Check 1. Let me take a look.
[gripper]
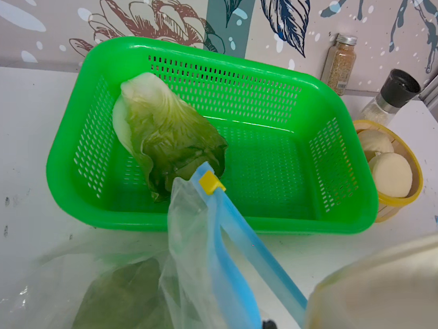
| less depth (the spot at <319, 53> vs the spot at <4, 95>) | The spot at <4, 95>. |
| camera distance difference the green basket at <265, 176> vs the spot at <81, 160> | 4.9 inches. |
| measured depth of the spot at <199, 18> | 19.7 inches. |
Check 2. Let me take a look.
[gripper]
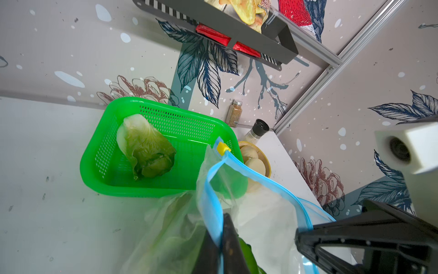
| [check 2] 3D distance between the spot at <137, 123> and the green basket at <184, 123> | 6.0 inches. |
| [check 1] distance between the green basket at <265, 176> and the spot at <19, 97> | 14.7 inches. |
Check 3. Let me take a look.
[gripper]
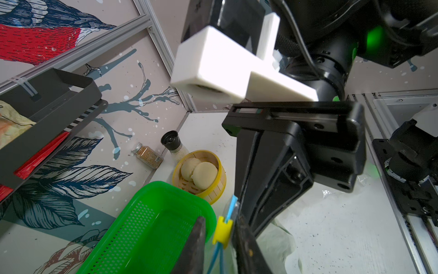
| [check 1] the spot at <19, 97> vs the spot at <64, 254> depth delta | 4.3 inches. |
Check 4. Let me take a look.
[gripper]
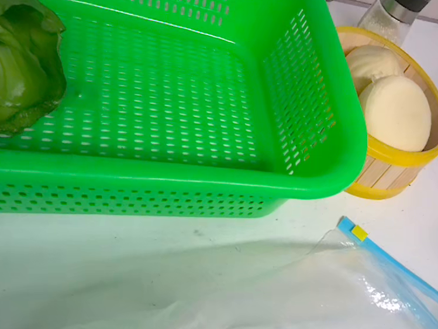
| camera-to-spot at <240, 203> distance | 11.5 inches. |
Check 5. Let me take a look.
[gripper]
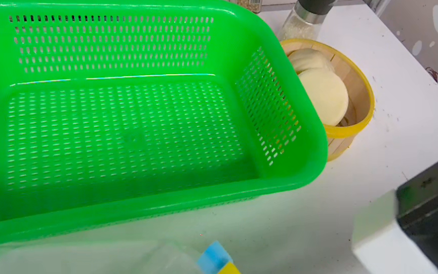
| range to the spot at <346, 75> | 20.3 inches. |
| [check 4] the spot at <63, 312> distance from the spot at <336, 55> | 10.2 inches. |
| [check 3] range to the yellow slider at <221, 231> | 3.3 inches. |
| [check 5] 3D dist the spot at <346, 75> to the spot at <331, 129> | 4.9 inches. |
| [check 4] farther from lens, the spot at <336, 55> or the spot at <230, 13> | The spot at <230, 13>. |
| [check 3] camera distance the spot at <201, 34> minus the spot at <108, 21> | -17.1 inches. |
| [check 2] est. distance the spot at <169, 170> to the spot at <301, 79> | 29.0 inches. |
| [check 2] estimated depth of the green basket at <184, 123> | 20.2 inches. |
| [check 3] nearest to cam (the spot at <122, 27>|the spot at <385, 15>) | The spot at <385, 15>. |
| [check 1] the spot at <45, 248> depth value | 12.7 inches. |
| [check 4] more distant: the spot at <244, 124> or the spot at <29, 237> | The spot at <244, 124>. |
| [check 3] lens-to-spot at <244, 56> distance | 2.7 inches. |
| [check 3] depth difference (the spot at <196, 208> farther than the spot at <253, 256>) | 13.4 inches. |
